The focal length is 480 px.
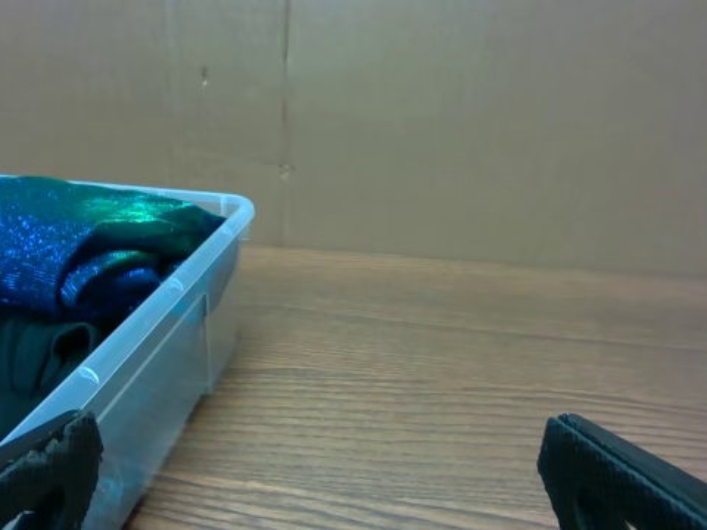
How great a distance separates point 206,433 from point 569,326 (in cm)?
37.2

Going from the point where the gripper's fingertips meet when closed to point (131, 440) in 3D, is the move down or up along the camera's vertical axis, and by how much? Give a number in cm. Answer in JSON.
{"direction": "down", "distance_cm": 6.3}

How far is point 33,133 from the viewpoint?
1.959 ft

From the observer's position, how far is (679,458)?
0.35 metres

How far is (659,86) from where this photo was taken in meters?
0.56

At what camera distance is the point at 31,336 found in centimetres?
23.4

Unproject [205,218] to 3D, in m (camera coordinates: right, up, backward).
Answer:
(-0.113, 0.036, -0.358)

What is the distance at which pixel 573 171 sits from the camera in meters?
0.60

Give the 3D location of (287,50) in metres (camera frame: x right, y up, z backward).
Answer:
(-0.077, 0.252, -0.554)

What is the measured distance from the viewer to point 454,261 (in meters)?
0.64

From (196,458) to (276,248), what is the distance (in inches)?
14.13

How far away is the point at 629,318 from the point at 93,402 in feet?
1.74

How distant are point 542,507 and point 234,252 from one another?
26.6cm

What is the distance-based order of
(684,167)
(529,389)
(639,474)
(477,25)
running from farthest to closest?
(684,167) > (477,25) > (529,389) > (639,474)

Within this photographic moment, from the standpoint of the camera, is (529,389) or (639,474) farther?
(529,389)

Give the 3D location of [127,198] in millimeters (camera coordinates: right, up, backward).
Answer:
(-163, 48, -332)

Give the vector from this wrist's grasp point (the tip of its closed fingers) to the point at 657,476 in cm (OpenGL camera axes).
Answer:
(4.9, 0.5, 2.6)

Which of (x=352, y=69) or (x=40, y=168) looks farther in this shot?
(x=40, y=168)

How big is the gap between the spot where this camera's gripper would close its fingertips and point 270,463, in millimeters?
251

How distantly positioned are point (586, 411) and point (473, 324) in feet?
0.44

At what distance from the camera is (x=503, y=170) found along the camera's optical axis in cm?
60.2

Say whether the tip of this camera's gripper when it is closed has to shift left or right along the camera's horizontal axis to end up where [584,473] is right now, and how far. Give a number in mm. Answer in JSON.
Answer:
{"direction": "right", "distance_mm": 46}

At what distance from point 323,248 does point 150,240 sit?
14.41 inches

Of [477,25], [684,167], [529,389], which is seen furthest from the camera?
[684,167]

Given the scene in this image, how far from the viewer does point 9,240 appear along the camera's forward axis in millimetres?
249

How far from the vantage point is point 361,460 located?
1.078 feet
